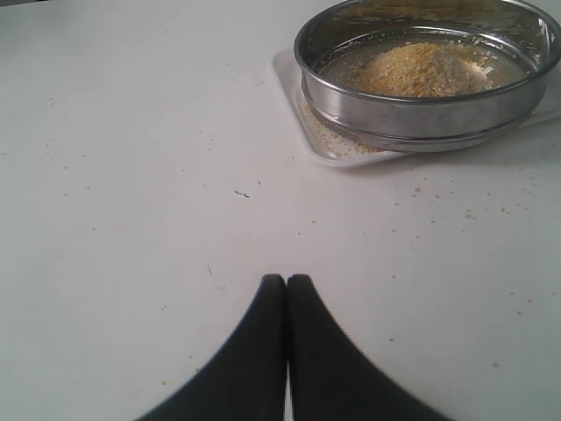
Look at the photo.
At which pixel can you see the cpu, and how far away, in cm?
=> not visible
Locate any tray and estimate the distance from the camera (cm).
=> (294, 105), 39.5 cm
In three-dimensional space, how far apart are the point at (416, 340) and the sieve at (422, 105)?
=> approximately 14.7 cm
